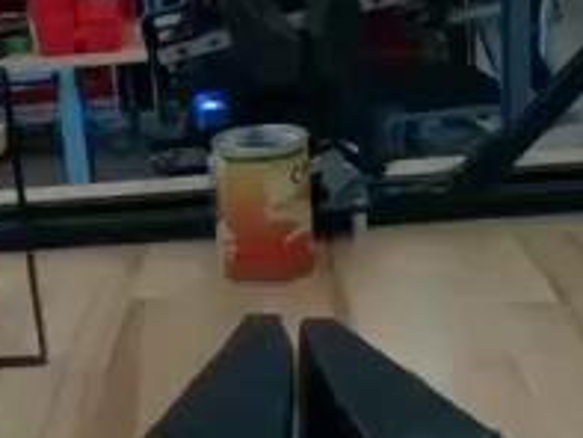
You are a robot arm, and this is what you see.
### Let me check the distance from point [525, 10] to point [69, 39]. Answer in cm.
114.3 centimetres.

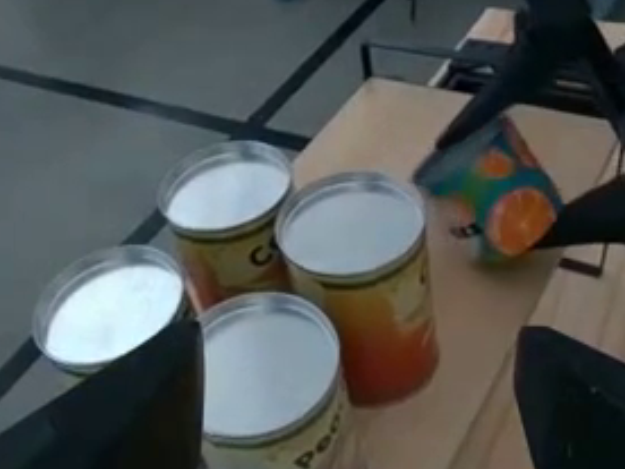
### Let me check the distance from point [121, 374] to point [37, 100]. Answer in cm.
279.0 centimetres.

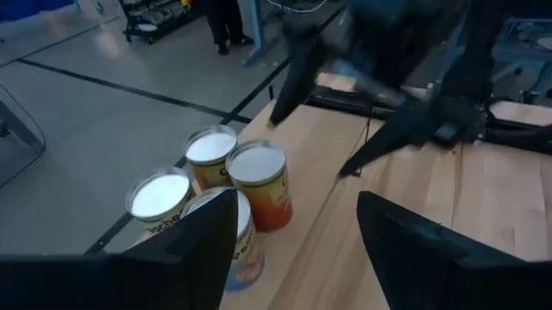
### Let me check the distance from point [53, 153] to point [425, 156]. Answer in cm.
255.2 centimetres.

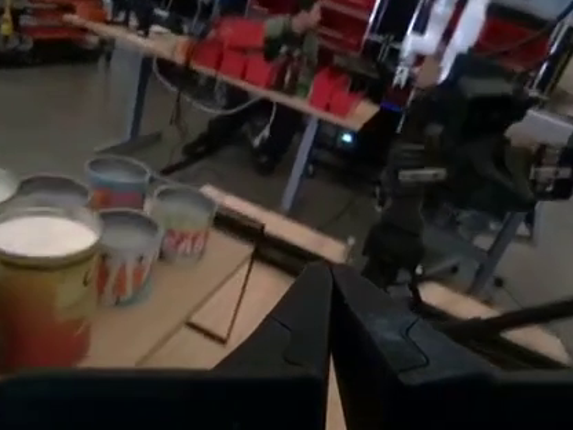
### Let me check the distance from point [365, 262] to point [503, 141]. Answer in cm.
40.3 centimetres.

